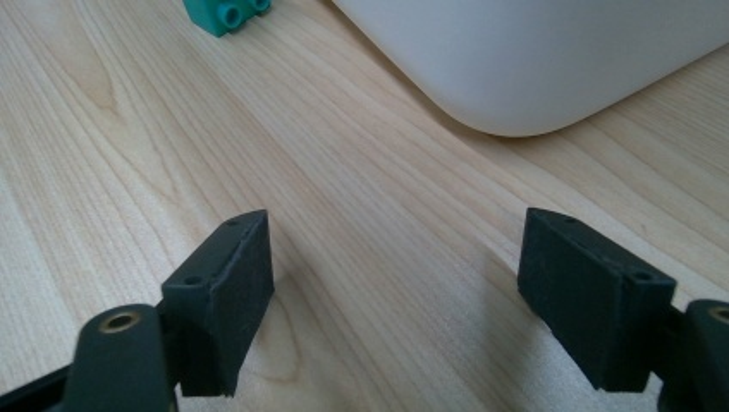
Does the camera see the surface at 71,321 at a greater distance than the surface at 140,157?
A) No B) Yes
A)
Do you think the surface at 618,162 or the surface at 520,69 is closer to the camera?
A) the surface at 520,69 B) the surface at 618,162
A)
What's the depth of the surface at 430,278 in this frame?
A) 15.0 cm B) 10.6 cm C) 21.2 cm
B)
How far off is the surface at 98,170 from the surface at 430,278?
A) 37.4 cm B) 17.0 cm C) 25.2 cm D) 11.5 cm
D)
closer one? the surface at 516,36 / the surface at 98,170
A) the surface at 516,36 B) the surface at 98,170
A)
